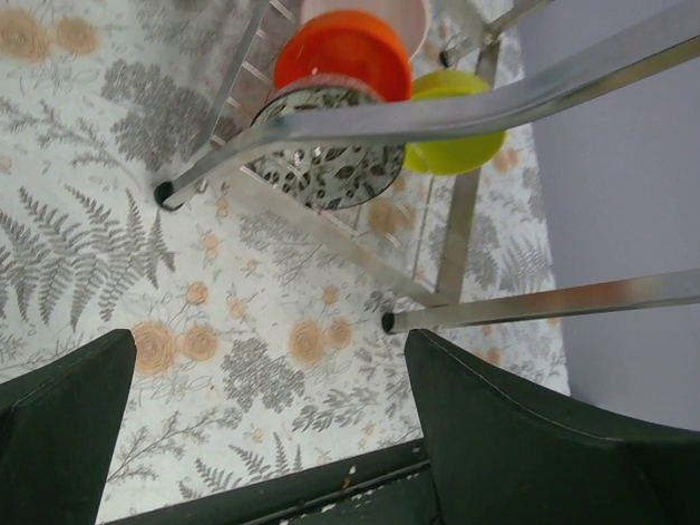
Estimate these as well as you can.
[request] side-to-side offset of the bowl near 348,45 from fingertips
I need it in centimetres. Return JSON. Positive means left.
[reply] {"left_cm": -5.2}
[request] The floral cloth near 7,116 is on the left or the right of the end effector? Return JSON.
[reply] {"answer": "left"}
